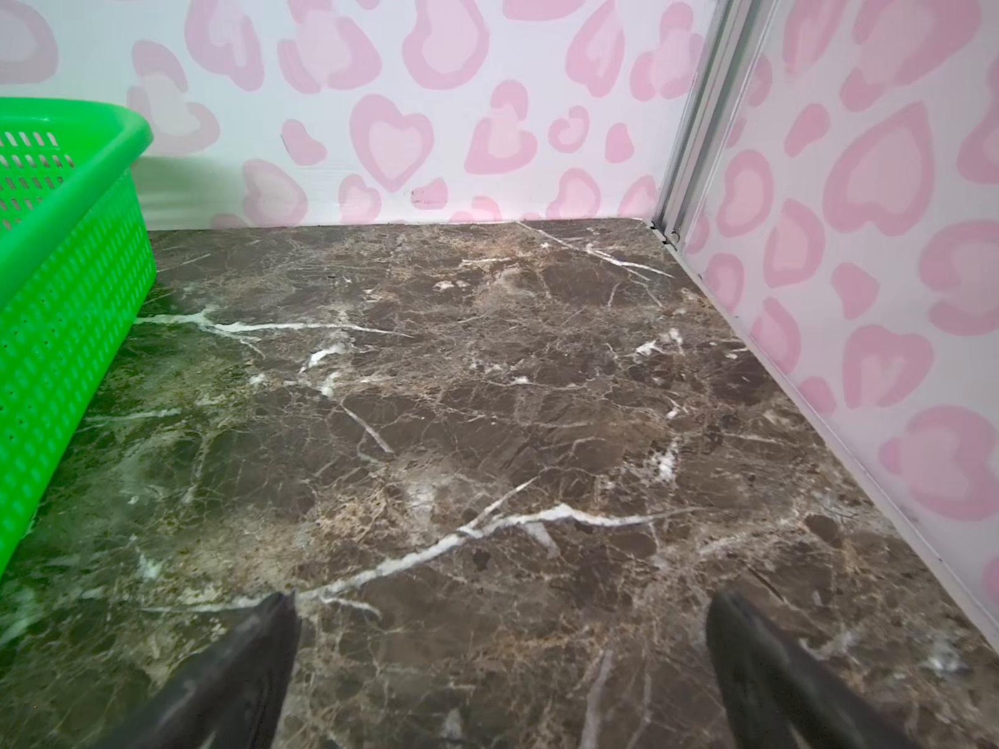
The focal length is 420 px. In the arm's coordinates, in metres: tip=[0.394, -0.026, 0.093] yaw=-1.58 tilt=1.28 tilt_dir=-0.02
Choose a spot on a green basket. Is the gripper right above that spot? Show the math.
Green basket: pixel (26, 243)
Going straight down, the gripper lands at: (487, 703)
Error right in the image ≈ -0.181 m
Error up in the image ≈ 0.117 m
Image right, in the arm's axes = (cos(yaw), sin(yaw)) = (cos(-1.58), sin(-1.58)) = (-0.009, -1.000)
Image up, in the arm's axes = (-sin(yaw), cos(yaw)) = (1.000, -0.009)
Move = error right * image right + error up * image up = -0.181 * (-0.009, -1.000) + 0.117 * (1.000, -0.009) = (0.119, 0.180) m
Goal = tip + move = (0.394, -0.026) + (0.119, 0.180) = (0.513, 0.154) m
Distance to move = sqrt(0.119^2 + 0.180^2) = 0.216 m
Lined up (within 0.02 m)? 0.216 >= 0.02, so no
